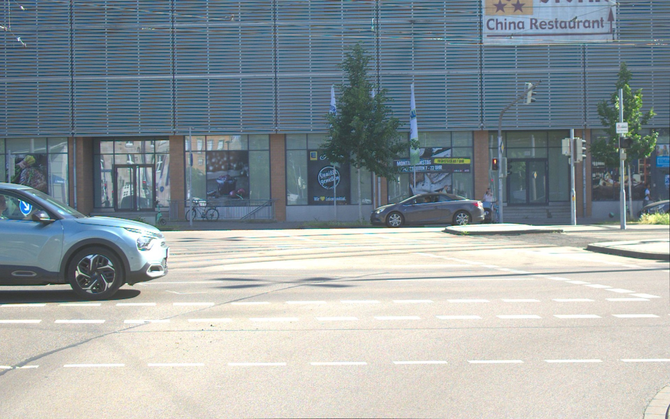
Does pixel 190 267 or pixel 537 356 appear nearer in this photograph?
pixel 537 356

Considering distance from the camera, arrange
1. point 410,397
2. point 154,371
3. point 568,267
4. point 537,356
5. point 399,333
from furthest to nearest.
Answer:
1. point 568,267
2. point 399,333
3. point 537,356
4. point 154,371
5. point 410,397

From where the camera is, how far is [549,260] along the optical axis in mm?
22989

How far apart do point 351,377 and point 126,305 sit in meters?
5.69

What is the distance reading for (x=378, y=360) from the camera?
1056 centimetres

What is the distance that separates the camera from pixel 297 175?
63.2 meters

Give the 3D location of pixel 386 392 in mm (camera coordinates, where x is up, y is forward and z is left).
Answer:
(-1400, 8975, -403)

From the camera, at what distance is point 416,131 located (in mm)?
62774

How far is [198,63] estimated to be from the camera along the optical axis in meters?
62.7

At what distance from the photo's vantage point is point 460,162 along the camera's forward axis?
6293 centimetres

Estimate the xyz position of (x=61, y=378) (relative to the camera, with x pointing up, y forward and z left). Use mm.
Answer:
(-1352, 9397, 2130)

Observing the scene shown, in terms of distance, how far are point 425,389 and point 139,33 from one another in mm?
55740

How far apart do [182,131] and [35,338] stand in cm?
5153

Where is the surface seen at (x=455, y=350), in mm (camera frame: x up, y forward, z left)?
(-1344, 11153, -1143)

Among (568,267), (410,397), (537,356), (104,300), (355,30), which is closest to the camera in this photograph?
(410,397)

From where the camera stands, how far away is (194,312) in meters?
14.2

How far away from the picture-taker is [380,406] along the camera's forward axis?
8.43 metres

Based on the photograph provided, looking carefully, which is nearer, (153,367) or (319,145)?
(153,367)

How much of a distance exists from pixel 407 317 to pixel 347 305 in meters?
1.37

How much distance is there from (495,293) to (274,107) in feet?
154

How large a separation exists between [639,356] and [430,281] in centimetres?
744

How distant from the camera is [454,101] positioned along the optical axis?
6223 cm
